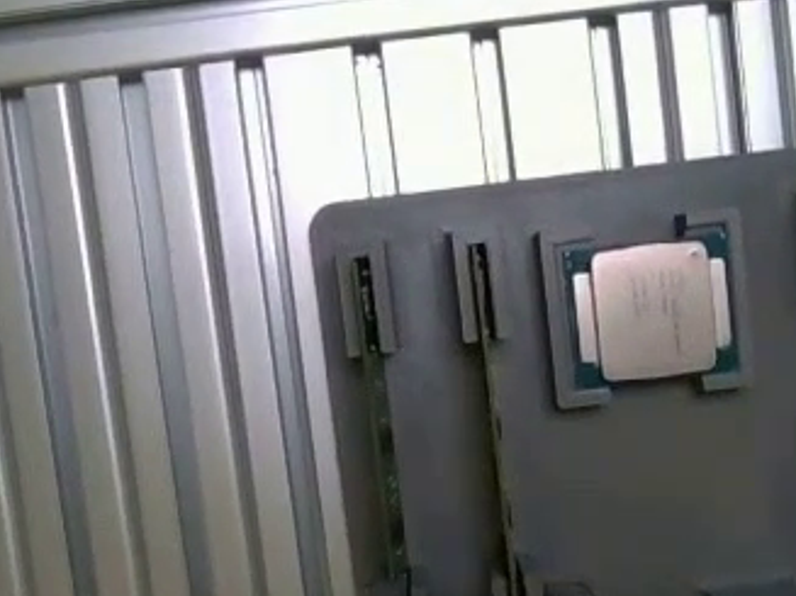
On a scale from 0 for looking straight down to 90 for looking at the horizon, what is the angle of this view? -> 1 deg
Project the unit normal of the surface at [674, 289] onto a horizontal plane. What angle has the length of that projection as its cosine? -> 89 deg
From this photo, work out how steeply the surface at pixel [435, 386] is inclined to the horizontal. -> 1 deg
